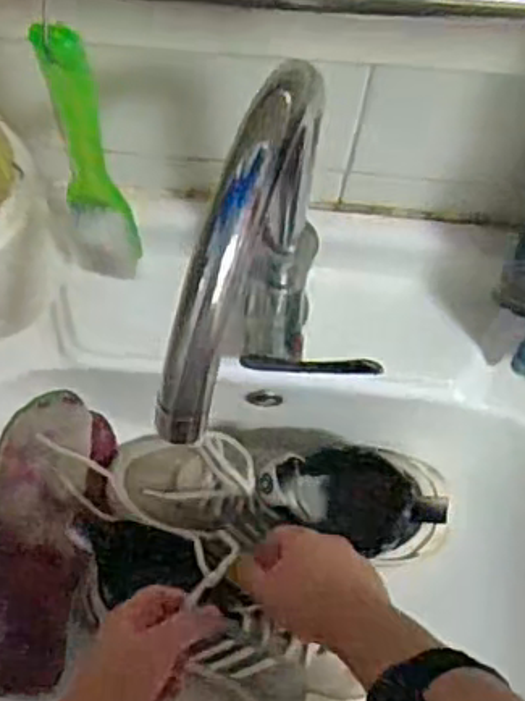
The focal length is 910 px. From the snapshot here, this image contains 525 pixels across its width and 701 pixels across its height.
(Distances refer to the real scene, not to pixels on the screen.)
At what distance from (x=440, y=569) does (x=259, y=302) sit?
27.1cm

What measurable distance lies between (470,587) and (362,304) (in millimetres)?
236

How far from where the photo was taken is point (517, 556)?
69.7 cm

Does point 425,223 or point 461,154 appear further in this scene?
point 425,223

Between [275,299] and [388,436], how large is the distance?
0.21 m

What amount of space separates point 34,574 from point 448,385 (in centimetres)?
35.7

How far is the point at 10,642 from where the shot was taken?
2.200 feet

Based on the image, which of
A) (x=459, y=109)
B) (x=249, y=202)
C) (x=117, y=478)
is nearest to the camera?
(x=249, y=202)

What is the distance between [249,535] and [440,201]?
27.8 centimetres

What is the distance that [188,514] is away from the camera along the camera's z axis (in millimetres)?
716

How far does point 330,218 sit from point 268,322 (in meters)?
0.12

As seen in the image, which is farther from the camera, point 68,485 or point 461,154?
point 68,485

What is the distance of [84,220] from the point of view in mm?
531

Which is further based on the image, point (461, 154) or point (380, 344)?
point (380, 344)

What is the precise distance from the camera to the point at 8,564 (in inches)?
27.01

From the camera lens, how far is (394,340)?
73.0 centimetres

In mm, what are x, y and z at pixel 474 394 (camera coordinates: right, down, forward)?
(164, 35, 719)

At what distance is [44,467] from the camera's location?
2.382ft

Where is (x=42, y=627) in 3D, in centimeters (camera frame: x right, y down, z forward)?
(-17.0, 21.5, 68.8)

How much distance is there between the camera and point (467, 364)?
0.71 m

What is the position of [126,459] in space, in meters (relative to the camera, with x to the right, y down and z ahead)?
(-0.113, 0.091, 0.747)

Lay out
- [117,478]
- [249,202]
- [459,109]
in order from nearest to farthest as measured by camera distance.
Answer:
[249,202], [459,109], [117,478]

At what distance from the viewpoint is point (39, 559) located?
0.70 meters
